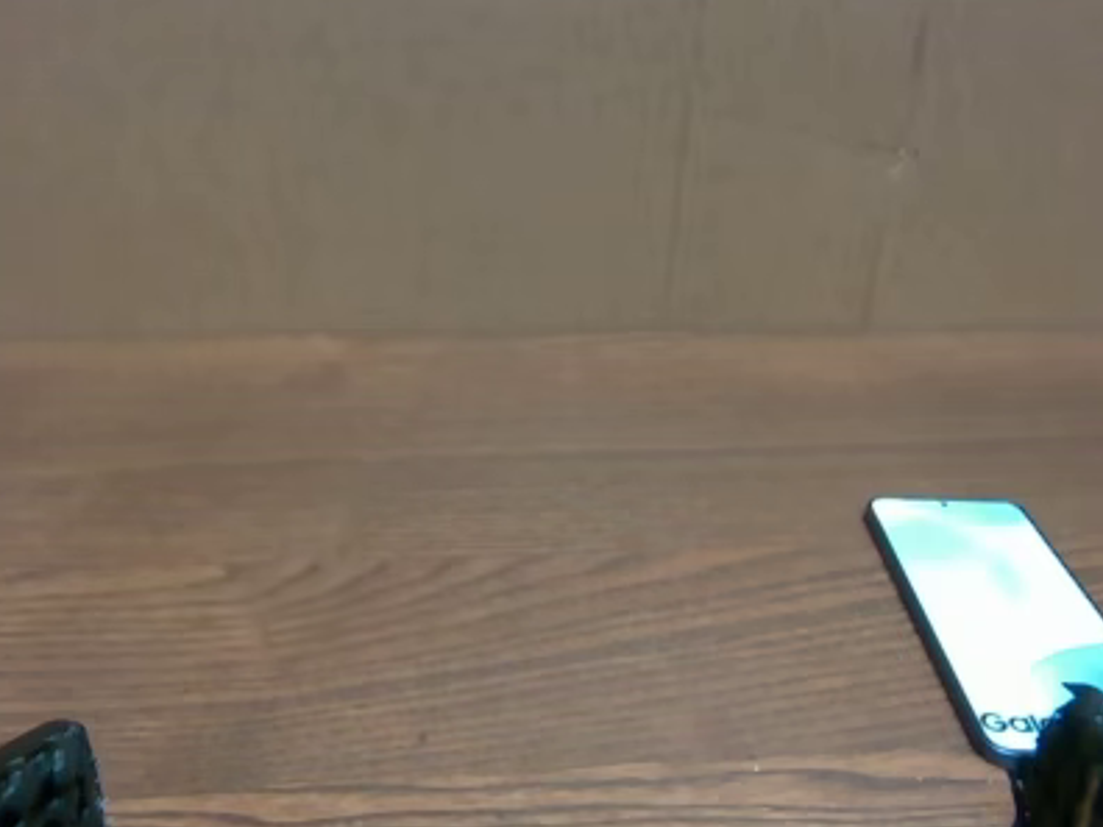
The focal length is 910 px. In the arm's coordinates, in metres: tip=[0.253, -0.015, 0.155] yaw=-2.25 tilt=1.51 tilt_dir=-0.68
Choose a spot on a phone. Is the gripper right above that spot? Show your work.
Phone: at (1015, 627)
Spot straight below the gripper: below the image
Error right in the image ~ 0.197 m
Error up in the image ~ 0.212 m
Image right, in the arm's axes = (cos(yaw), sin(yaw)) = (cos(-2.25), sin(-2.25)) = (-0.628, -0.778)
Image up, in the arm's axes = (-sin(yaw), cos(yaw)) = (0.778, -0.628)
Move = error right * image right + error up * image up = 0.197 * (-0.628, -0.778) + 0.212 * (0.778, -0.628) = (0.041, -0.286) m
New position = tip + move = (0.253, -0.015) + (0.041, -0.286) = (0.294, -0.301) m
Distance to move = sqrt(0.041**2 + (-0.286)**2) = 0.289 m
Lined up (within 0.02 m)? 0.289 >= 0.02, so no
